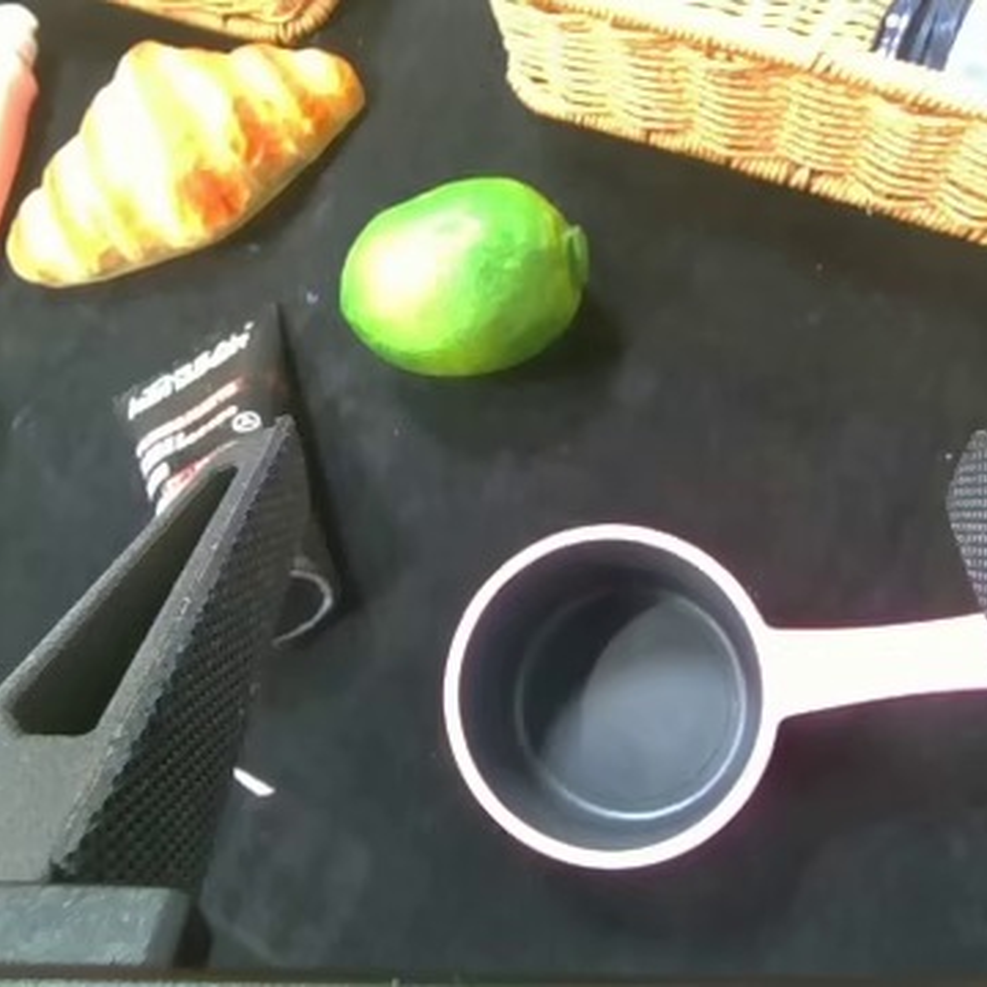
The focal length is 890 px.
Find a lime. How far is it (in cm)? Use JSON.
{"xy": [467, 259], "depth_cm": 26.9}
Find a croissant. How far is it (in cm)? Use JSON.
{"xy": [204, 127], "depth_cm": 33.1}
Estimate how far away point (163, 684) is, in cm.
8.1
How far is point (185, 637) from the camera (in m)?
0.086
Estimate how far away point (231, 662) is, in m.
0.097
